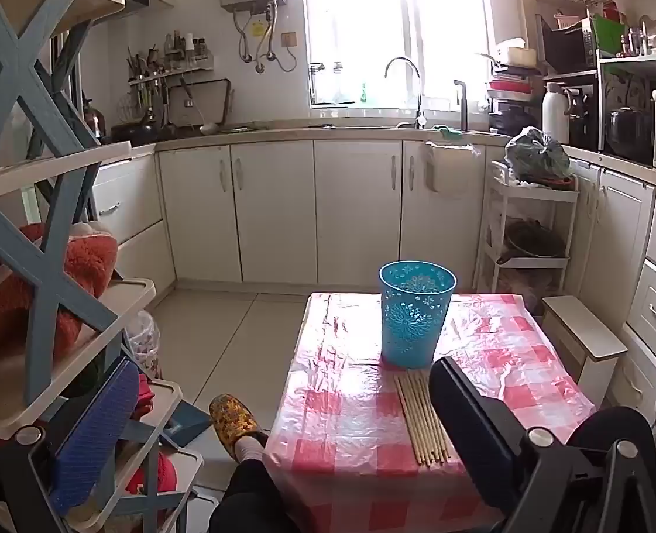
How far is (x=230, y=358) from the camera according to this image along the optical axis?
131.3cm

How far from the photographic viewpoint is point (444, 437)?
459mm

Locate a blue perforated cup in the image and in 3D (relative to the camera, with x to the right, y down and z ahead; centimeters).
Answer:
(416, 315), at (14.4, 7.7, 56.4)

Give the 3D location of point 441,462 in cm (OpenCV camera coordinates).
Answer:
(16.0, 26.1, 41.6)

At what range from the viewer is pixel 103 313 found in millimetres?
286

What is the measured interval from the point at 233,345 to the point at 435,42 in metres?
1.933

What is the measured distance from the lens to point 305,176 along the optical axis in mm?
1508

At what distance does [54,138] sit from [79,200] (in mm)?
165

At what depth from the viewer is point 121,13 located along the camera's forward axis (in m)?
1.240

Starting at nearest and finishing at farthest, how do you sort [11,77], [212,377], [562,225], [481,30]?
[11,77], [212,377], [562,225], [481,30]

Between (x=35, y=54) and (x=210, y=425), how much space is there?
106.3 cm

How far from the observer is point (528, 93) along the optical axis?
4.662ft

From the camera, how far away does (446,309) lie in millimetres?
583

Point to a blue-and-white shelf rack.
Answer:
(10,206)

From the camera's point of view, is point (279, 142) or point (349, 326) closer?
point (349, 326)

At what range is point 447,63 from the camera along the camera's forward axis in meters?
1.766

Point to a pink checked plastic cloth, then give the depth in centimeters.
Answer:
[343, 417], 50.8 centimeters

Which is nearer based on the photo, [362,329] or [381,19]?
[362,329]

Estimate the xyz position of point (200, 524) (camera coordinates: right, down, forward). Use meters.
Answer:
(-0.226, 0.503, 0.532)

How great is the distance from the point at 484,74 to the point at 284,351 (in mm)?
1862
